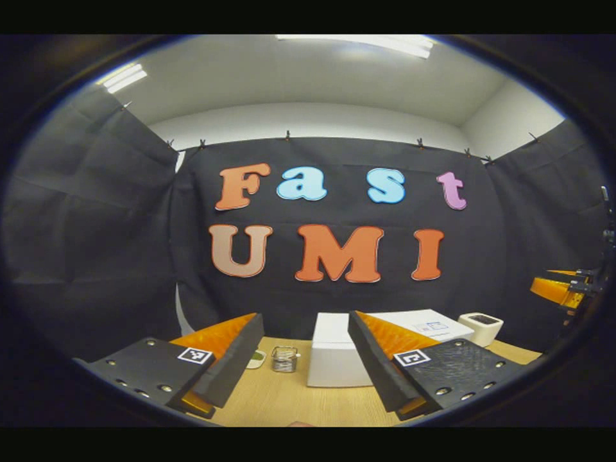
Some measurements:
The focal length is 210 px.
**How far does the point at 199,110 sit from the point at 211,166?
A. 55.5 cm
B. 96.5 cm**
B.

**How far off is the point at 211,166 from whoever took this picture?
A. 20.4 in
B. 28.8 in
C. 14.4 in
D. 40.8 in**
D.

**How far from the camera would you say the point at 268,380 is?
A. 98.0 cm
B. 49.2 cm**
B.

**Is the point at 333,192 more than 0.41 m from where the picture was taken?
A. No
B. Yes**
B.

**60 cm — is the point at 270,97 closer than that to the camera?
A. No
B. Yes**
A.

